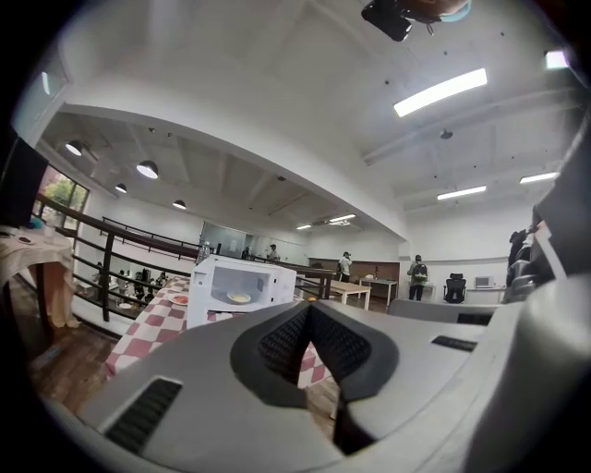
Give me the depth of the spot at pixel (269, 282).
about 0.69m
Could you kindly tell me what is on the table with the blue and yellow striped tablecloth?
The tablecloth is actually red and white checkered, and a white microwave is on it.
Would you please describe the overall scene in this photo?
This is a wide fisheye view of a large indoor room with white walls, a white ceiling and bright lights, with part of a gripper in the foreground. A white appliance sits on a table with a checkered cloth, next to dark railings. A few people, some tables and an office chair can be seen farther back.
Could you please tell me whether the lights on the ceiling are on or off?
They are on.
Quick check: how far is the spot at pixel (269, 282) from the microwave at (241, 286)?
about 0.23m
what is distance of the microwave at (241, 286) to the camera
about 0.78m
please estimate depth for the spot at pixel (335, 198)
about 2.18m
